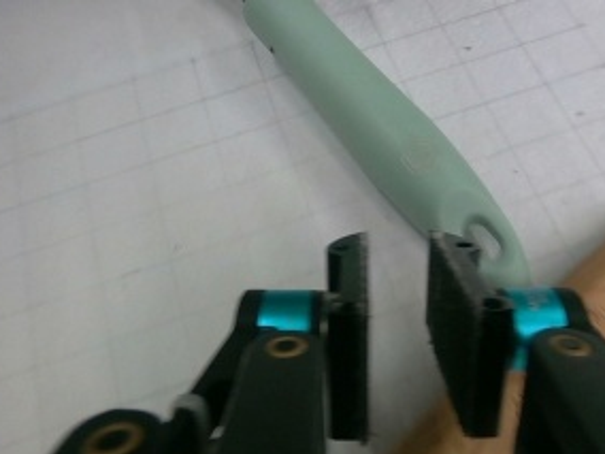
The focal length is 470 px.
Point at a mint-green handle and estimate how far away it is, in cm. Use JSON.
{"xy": [405, 154], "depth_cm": 13.4}
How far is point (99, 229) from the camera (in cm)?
15.6
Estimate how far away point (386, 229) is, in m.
0.150
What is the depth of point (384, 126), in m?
0.138
